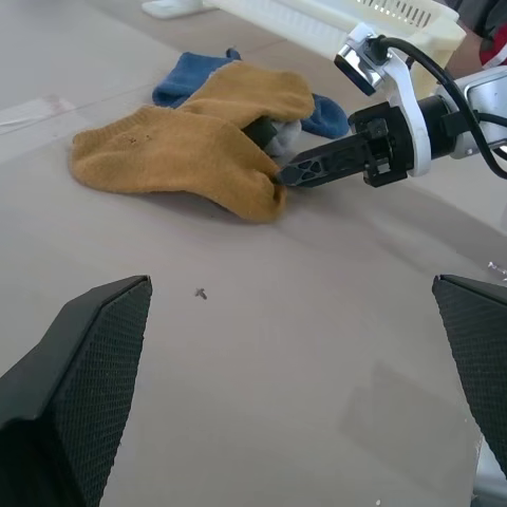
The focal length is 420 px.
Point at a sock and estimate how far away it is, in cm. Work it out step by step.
Location: (158, 150)
Edge pixels: (75, 136), (274, 176)
Size in pixels = √((274 − 75)² + (176 − 136)²) = 203 px
Actual size ≈ 15.9 cm
Depth = focal length × actual size ÷ size in pixels = 420 × 15.9 ÷ 203 = 32.9 cm
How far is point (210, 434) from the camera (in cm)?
19.8
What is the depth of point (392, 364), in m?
0.252
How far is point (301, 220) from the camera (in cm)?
32.9
